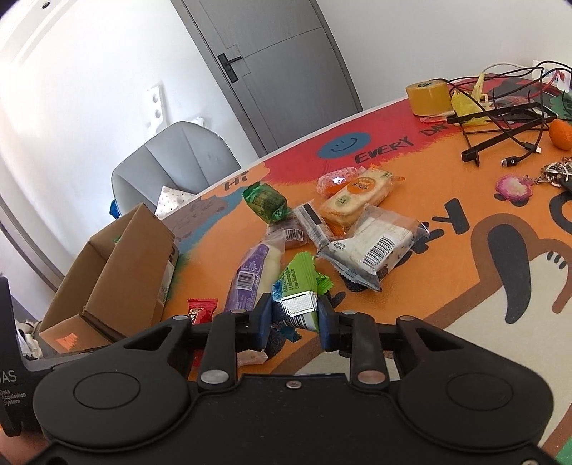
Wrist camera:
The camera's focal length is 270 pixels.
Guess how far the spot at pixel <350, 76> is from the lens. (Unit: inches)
65.5 in from the camera.
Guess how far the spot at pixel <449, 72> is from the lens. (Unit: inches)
27.6 in from the camera.
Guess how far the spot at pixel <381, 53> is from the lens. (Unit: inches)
42.4 in from the camera.
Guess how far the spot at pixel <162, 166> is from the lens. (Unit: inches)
35.6 in from the camera.
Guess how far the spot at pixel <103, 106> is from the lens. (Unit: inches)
57.1 in from the camera.
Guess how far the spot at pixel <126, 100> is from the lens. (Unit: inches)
58.3 in from the camera.
